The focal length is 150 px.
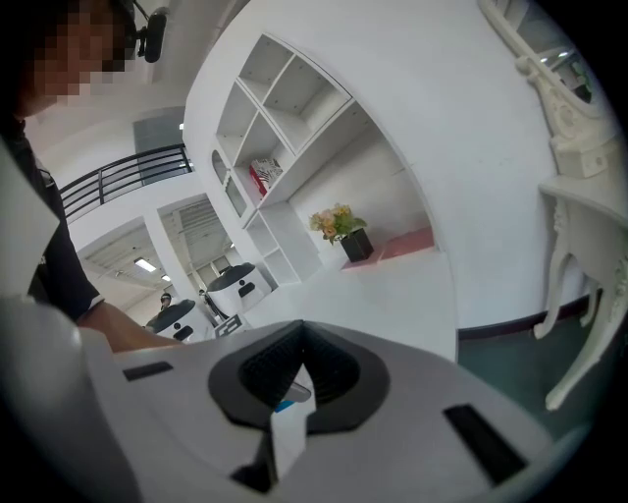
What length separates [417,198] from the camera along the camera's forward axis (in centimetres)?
51.0

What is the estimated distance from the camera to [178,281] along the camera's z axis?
1.453 m

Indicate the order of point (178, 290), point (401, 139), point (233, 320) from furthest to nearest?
point (178, 290) > point (401, 139) > point (233, 320)

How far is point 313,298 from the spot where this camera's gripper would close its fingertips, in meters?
0.521

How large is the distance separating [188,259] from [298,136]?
5.734m

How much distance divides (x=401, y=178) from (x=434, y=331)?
0.571m

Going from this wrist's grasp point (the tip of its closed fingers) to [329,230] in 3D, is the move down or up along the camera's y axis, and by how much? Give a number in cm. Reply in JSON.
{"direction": "up", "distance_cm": 12.4}

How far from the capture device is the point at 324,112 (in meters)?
0.556

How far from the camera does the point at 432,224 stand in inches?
13.61

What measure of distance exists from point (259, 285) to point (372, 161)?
1315mm

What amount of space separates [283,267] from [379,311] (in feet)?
2.876

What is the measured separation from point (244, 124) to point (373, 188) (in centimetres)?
97.0

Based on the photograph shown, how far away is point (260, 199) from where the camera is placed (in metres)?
0.845

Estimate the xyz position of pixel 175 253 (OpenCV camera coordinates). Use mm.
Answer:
(-1684, 38, 1507)

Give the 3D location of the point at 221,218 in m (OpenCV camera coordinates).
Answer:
(-1.213, -0.452, 1.876)

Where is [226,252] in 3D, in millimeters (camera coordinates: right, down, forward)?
(-4102, 100, 6873)

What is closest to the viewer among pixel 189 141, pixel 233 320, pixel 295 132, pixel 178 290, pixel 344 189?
pixel 233 320

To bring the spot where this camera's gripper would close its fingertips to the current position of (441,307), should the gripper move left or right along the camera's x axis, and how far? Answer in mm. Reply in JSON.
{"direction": "right", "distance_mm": 263}

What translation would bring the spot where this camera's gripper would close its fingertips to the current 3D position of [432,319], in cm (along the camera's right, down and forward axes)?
(23.5, 7.4, 10.6)

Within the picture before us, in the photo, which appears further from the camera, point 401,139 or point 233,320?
point 401,139

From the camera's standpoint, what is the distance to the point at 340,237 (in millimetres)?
603

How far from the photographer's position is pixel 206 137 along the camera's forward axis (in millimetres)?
1242

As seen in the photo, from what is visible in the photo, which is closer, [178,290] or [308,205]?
[308,205]

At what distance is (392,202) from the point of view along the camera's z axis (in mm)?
586

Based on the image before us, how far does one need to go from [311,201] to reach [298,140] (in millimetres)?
369

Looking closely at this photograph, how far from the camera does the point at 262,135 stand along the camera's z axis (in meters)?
0.660

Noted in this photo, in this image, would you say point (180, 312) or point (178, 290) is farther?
point (178, 290)
